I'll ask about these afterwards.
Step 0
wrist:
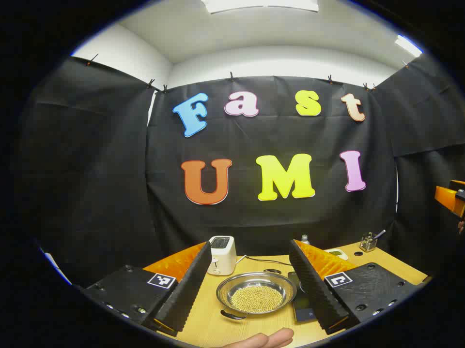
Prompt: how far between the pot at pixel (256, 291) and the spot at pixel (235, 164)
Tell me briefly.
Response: Somewhere around 29.8 in.

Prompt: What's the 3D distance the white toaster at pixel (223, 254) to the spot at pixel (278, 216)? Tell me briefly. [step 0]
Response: approx 17.4 in

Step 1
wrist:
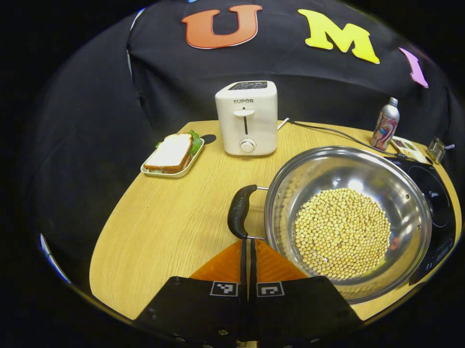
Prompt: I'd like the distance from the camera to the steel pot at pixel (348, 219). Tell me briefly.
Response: Looks like 6.9 in.

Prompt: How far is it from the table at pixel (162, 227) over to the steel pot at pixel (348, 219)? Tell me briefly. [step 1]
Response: I get 12.0 in.

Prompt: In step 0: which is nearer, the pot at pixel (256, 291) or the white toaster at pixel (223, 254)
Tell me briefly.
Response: It's the pot.

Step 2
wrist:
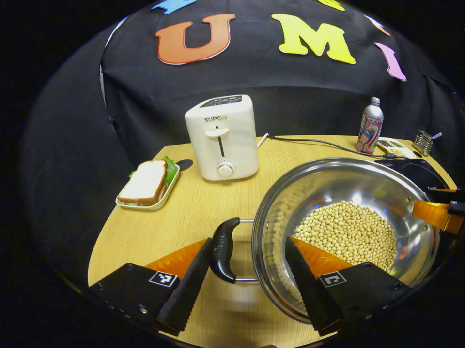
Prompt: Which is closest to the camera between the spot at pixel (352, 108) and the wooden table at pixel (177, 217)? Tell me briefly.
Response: the wooden table at pixel (177, 217)

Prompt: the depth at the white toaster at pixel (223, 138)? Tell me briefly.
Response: Approximately 9.6 in.

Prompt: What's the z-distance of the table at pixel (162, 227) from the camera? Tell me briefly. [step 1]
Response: Maybe 9.1 in.

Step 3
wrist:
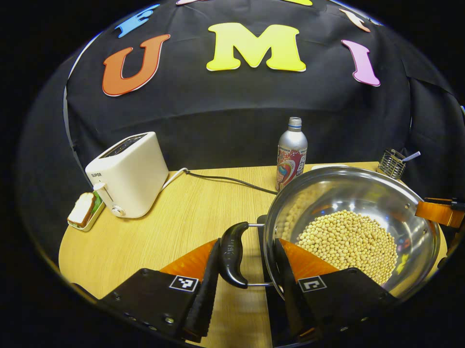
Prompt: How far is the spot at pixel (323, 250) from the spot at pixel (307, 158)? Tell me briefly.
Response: Estimated: 18.4 in.

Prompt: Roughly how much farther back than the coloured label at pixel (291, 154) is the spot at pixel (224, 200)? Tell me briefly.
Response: I'd say 2.7 in.

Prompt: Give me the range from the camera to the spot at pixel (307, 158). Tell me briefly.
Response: I'd estimate 21.4 in.

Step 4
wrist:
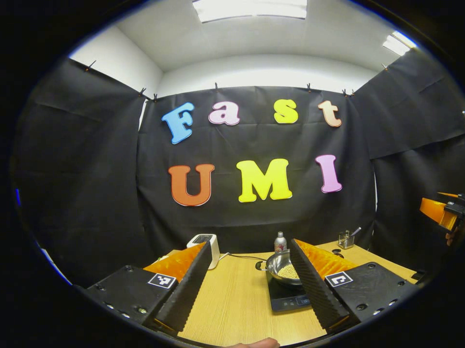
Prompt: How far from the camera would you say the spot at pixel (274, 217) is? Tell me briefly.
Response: Roughly 36.3 in.

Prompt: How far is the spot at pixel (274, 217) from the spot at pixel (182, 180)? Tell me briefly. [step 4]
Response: Estimated: 25.8 in.

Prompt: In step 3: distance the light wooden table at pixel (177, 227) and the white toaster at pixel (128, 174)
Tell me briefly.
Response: About 6.1 in.

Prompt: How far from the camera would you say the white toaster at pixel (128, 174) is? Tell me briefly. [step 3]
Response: Somewhere near 10.3 in.

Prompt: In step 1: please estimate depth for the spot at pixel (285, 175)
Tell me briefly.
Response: It's 7.5 in away.

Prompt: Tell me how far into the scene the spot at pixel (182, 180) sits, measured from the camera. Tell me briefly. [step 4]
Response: About 38.8 in.

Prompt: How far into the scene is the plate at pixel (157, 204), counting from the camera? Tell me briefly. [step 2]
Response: Depth: 10.1 in.

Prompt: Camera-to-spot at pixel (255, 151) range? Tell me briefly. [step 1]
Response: The camera is 12.6 in from the spot at pixel (255, 151).

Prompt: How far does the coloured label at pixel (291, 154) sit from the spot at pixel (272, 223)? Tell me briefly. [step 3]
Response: Best guess: 7.1 in.

